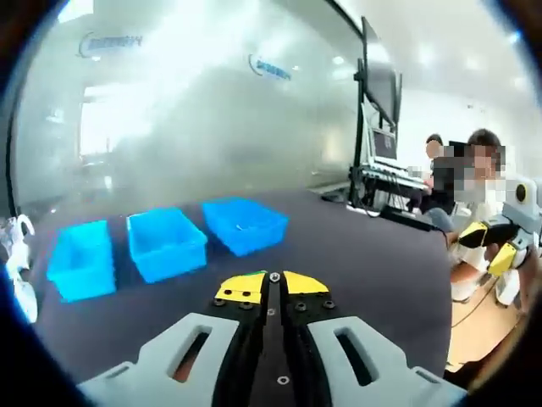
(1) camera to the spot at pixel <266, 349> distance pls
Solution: Approximately 5.2 in.
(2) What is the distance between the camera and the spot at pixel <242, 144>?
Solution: Approximately 25.3 in.
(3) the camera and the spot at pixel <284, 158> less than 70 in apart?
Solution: Yes.
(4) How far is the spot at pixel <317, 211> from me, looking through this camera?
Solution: Approximately 21.6 in.
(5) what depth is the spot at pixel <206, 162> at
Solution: Approximately 22.1 in.
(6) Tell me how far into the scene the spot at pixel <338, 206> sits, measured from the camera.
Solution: Approximately 23.9 in.
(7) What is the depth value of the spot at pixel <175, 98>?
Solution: Approximately 16.6 in.
